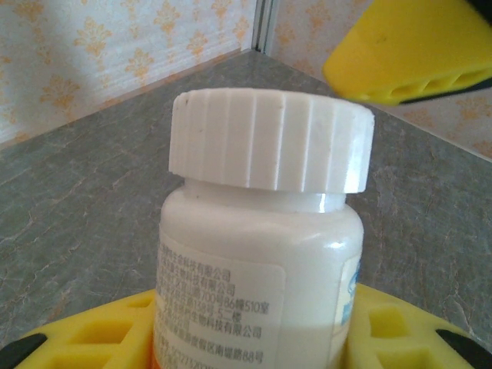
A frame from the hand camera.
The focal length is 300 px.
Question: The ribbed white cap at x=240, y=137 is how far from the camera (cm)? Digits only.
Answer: 6

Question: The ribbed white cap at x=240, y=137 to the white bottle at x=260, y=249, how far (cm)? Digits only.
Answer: 2

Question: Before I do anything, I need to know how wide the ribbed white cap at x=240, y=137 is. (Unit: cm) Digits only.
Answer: 2

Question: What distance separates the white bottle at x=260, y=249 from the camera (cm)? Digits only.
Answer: 6

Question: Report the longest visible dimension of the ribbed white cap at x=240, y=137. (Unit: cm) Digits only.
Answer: 4

